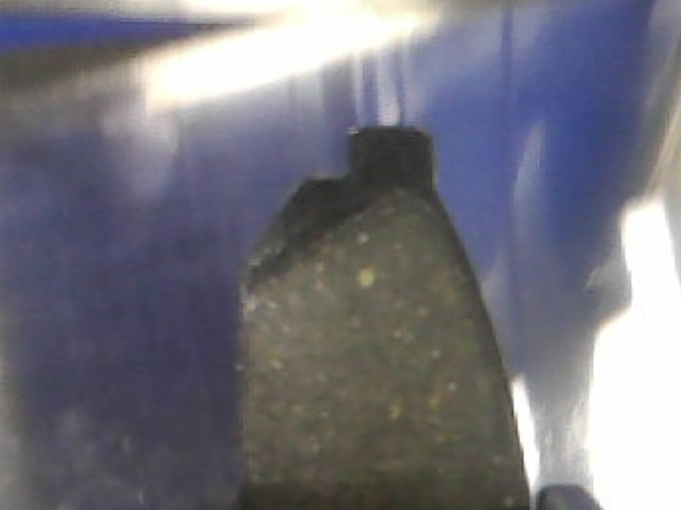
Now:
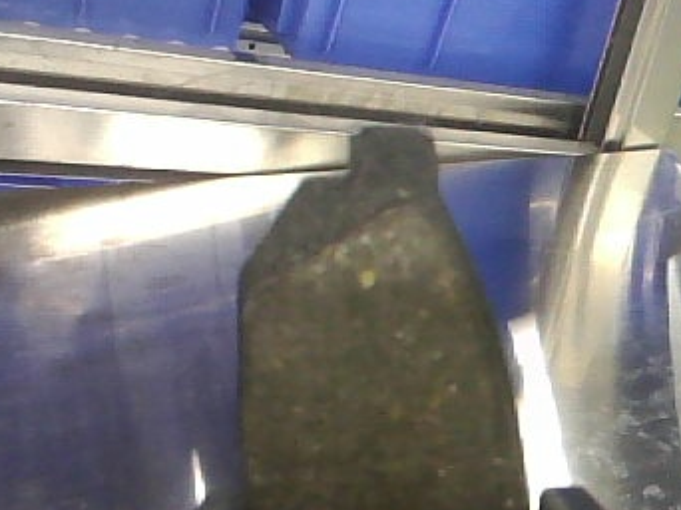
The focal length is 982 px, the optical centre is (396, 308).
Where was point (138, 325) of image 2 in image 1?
[190, 217]
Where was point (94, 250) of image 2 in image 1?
[149, 117]
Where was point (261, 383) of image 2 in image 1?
moved
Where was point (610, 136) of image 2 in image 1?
out of view
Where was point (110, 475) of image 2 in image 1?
[155, 406]
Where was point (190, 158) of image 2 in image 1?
out of view
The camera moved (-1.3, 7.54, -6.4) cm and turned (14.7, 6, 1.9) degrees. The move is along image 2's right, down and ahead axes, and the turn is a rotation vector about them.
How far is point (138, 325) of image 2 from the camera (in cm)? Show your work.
Match in image 1: (190, 217)
Lens distortion: small
With the camera's turn undone = (190, 217) rotated by (-14.7, -6, -1.9) degrees = (78, 481)
Parallax in y = 481 − 325 = 156 px
Pixels from centre = 481 − 308 = 173 px
Depth = (focal length × move down − pixels from centre × move ahead) / parallax = (982 × 7.54 − 173 × (-6.4)) / 156 = (7404.28 − (-1107.2)) / 156 = 8511.48 / 156 = 54.6 cm
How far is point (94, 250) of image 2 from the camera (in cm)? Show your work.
Match in image 1: (149, 117)
Lens distortion: small
With the camera's turn undone = (149, 117) rotated by (-14.7, -6, -1.9) degrees = (39, 380)
Parallax in y = 380 − 250 = 130 px
Pixels from centre = 380 − 308 = 72 px
Depth = (focal length × move down − pixels from centre × move ahead) / parallax = (982 × 7.54 − 72 × (-6.4)) / 130 = (7404.28 − (-460.8)) / 130 = 7865.08 / 130 = 60.5 cm
